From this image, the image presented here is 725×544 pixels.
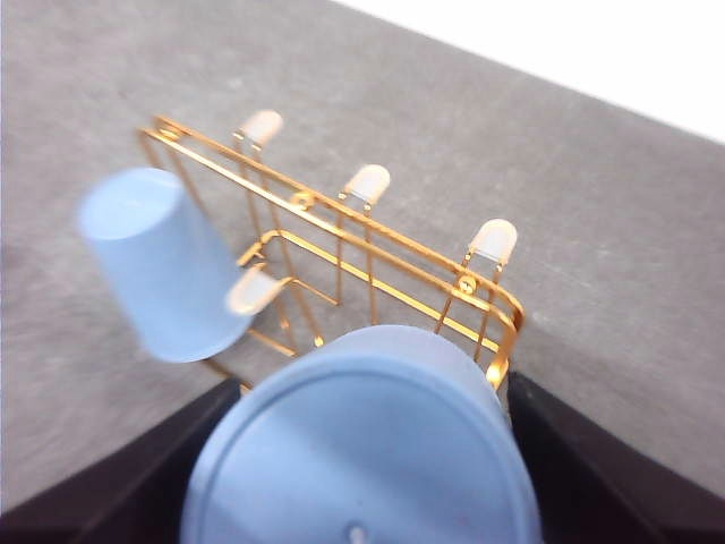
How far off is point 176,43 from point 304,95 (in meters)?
0.19

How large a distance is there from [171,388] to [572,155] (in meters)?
0.41

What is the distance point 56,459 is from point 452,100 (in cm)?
48.0

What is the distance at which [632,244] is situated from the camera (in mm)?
440

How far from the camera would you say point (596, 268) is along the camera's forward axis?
0.43m

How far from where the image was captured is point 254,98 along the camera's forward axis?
56.5cm

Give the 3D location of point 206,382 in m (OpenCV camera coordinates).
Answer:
(-0.123, 0.083, 0.382)

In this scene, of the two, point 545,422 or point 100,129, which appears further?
point 100,129

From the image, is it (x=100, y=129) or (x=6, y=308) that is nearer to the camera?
(x=6, y=308)

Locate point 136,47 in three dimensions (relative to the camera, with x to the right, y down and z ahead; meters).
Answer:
(-0.287, -0.272, 0.626)

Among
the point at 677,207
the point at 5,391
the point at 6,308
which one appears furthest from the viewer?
the point at 677,207

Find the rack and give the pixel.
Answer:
[341,227]

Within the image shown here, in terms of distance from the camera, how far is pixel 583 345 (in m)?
0.39

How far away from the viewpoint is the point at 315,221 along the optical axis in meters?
0.24

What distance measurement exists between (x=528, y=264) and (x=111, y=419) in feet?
1.12

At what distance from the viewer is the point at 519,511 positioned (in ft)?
0.25

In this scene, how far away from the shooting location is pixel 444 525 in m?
0.08

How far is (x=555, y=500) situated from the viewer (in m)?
0.10
